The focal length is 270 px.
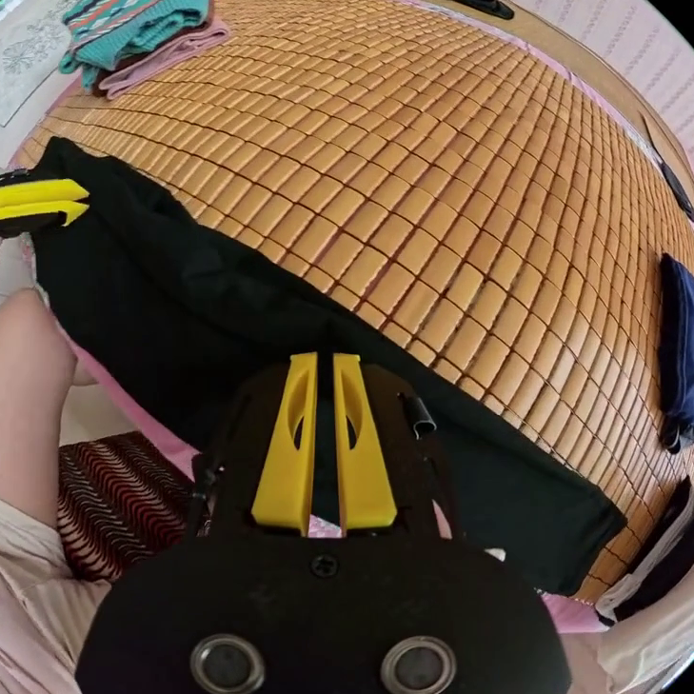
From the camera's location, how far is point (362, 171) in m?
0.22

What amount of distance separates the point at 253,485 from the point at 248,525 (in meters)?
0.01

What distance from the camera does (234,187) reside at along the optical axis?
215 mm

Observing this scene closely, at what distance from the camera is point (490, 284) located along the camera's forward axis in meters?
0.21

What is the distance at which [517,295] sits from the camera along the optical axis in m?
0.21

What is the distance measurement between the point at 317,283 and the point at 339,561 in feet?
0.63

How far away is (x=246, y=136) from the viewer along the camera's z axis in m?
0.22

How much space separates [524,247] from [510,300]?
62 mm

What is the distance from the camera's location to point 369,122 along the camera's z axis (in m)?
0.23

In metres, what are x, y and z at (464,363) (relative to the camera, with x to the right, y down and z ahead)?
(0.092, 0.012, 0.200)

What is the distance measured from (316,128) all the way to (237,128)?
0.09m

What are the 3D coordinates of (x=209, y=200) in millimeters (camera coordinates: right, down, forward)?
(-129, -142, 213)

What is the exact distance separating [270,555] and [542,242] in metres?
0.32

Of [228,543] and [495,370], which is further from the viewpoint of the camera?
[495,370]

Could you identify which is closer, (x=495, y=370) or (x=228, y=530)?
(x=228, y=530)

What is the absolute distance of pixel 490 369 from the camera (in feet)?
0.66

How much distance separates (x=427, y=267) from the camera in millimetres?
210

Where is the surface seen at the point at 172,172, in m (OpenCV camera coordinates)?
(-0.185, -0.193, 0.216)

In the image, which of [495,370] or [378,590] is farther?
[495,370]

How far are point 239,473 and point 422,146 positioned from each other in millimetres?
317

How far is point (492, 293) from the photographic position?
20.9cm
